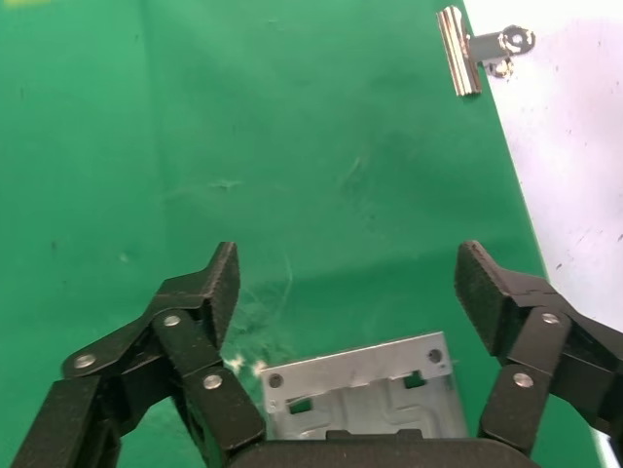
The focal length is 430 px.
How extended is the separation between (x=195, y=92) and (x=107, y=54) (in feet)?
0.241

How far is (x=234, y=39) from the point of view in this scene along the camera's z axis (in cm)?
32.3

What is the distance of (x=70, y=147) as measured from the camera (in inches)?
11.80

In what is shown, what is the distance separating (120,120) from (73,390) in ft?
0.858

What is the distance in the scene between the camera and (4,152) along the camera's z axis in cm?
29.9

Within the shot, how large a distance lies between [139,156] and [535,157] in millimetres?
283

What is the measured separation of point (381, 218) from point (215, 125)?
134mm

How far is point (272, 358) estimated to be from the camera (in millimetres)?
267

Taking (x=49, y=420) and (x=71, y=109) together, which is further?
(x=71, y=109)

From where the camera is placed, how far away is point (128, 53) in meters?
0.319

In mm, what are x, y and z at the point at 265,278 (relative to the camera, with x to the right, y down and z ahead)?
(-30, 29, 278)

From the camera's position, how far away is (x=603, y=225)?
293mm

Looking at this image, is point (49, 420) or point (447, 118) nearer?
point (49, 420)

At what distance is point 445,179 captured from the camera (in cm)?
29.3

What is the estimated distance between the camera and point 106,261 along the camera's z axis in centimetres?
28.1

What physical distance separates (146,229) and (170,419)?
122 mm

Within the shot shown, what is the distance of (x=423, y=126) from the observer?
11.96 inches

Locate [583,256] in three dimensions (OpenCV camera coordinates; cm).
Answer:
(19.0, 1.6, 28.8)

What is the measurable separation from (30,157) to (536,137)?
36.1 centimetres

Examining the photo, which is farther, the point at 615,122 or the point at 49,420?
the point at 615,122

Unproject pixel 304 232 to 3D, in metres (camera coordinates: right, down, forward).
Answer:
(-0.005, -0.001, 0.286)
